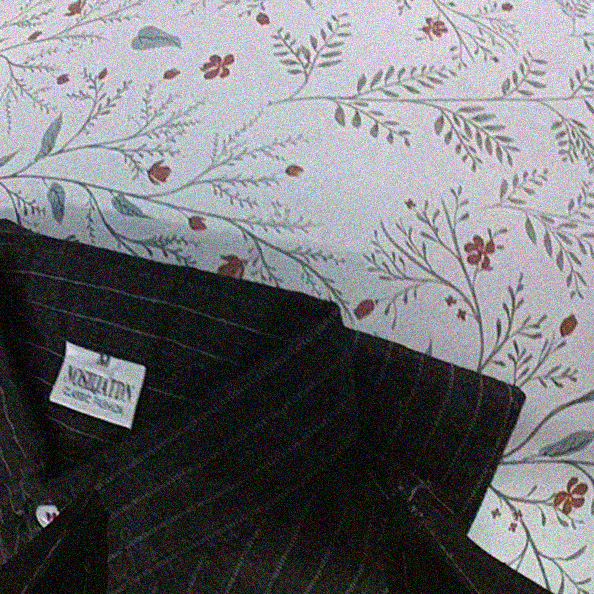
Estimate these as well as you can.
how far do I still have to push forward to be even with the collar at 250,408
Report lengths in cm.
approx. 2 cm

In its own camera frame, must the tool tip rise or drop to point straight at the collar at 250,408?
up

